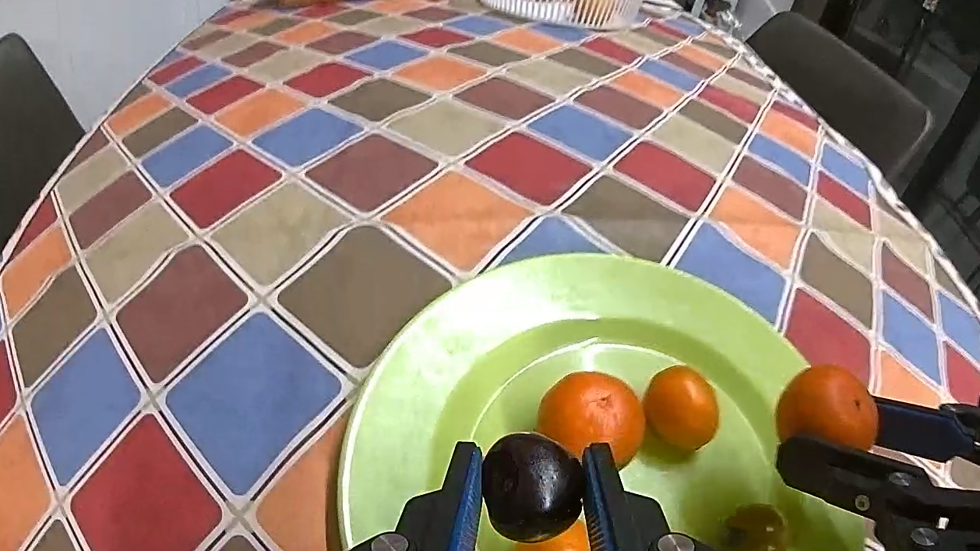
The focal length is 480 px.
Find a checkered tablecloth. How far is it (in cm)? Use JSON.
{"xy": [302, 194], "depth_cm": 26.4}
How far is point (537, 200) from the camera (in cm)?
28.8
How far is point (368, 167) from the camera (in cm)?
28.8
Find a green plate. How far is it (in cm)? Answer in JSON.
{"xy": [458, 351], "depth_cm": 19.4}
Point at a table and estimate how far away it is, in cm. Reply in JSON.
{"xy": [380, 148], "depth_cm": 30.3}
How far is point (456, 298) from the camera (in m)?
0.204
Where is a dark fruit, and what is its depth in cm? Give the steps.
Pixel: (532, 488)
Endpoints: (534, 432), (534, 543)
Apparent size = 543 - 432 = 111 px
Real size ≈ 2.8 cm
Distance from the camera = focal length * real size / apparent size = 480 * 2.8 / 111 = 12.1 cm
